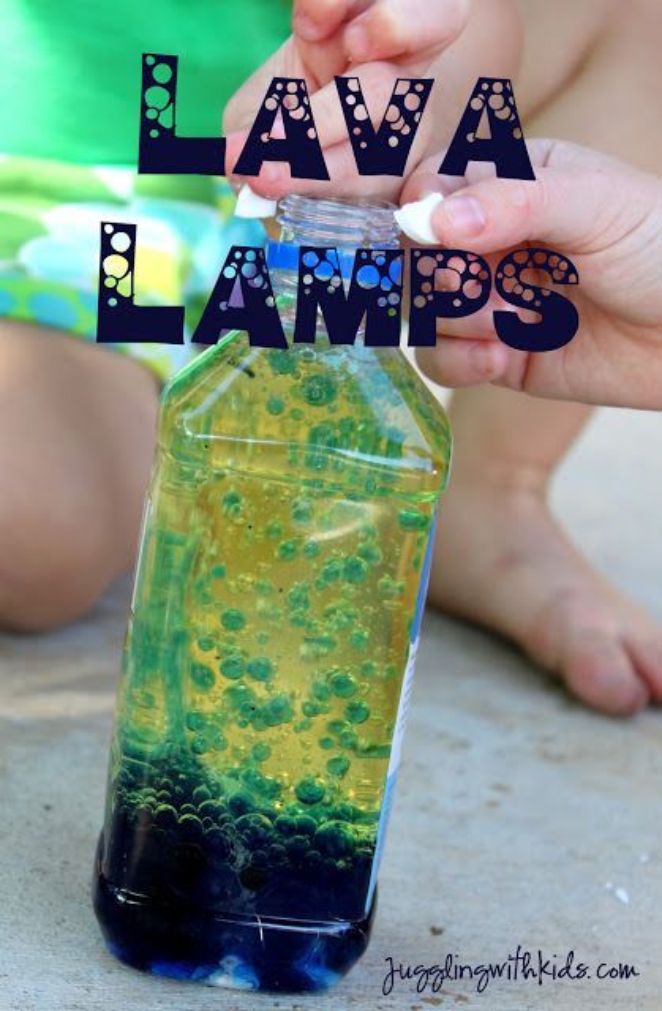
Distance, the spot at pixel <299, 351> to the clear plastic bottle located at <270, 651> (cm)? 7.5 cm.
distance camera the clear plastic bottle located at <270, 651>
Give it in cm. 57.0 cm.
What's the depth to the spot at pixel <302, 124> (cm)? 56.8 cm.
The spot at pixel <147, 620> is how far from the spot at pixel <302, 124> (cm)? 13.0 cm.
